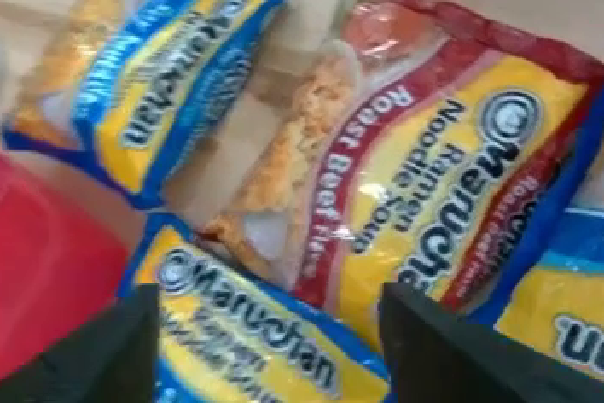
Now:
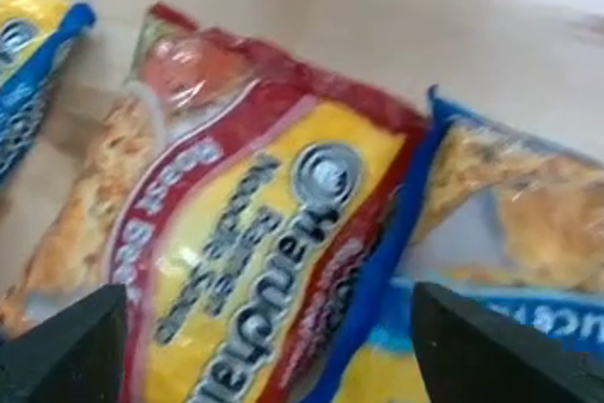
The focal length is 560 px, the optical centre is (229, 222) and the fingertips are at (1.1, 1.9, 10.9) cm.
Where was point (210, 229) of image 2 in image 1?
[401, 162]
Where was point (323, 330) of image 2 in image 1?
[496, 255]
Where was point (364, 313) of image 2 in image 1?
[536, 239]
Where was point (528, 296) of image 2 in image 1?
out of view
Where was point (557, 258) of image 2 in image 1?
out of view
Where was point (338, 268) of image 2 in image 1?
[514, 202]
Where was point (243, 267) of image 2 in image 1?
[429, 193]
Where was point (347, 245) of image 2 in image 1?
[523, 181]
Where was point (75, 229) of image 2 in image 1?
[284, 161]
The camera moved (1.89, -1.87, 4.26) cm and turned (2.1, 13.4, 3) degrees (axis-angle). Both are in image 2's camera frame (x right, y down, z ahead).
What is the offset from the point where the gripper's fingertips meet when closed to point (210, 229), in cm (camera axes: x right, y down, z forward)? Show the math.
Same point in image 1: (401, 162)
Lens distortion: small
With the camera's turn undone = (401, 162) rotated by (-2.1, -13.4, -3) degrees = (262, 180)
Disparity in x = 262 - 210 = 52 px
Pixels from centre = 262 - 229 = 33 px
Depth = (focal length * move right - pixels from centre * move ahead) / disparity = (560 * 1.89 - 33 * 4.26) / 52 = (1058.4 - 140.58) / 52 = 917.82 / 52 = 17.7 cm
Right of the camera = (x - centre x) * depth / focal length = (210 - 229) * 17.7 / 560 = -0.6 cm
Down from the camera = (y - centre y) * depth / focal length = (229 - 222) * 17.7 / 560 = 0.2 cm
Offset = (right, down, depth) - fingertips = (-0.6, 0.2, 17.7) - (1.1, 1.9, 10.9) = (-1.7, -1.7, 6.8) cm
Would closing now pinch that exact spot? no
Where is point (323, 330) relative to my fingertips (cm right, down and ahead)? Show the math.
Same point in image 1: (496, 255)
Lens distortion: small
With the camera's turn undone = (496, 255) rotated by (-2.1, -13.4, -3) degrees = (351, 263)
Disparity in y = 263 - 330 = -67 px
Pixels from centre = 263 - 222 = 41 px
Depth = (focal length * move down - pixels from centre * move ahead) / disparity = (560 * (-1.87) - 41 * 4.26) / (-67) = (-1047.2 - 174.66) / (-67) = -1221.86 / (-67) = 18.2 cm
Right of the camera = (x - centre x) * depth / focal length = (323 - 229) * 18.2 / 560 = 3.1 cm
Down from the camera = (y - centre y) * depth / focal length = (330 - 222) * 18.2 / 560 = 3.5 cm
Offset = (right, down, depth) - fingertips = (3.1, 3.5, 18.2) - (1.1, 1.9, 10.9) = (2.0, 1.6, 7.3) cm
Would closing now pinch that exact spot? no
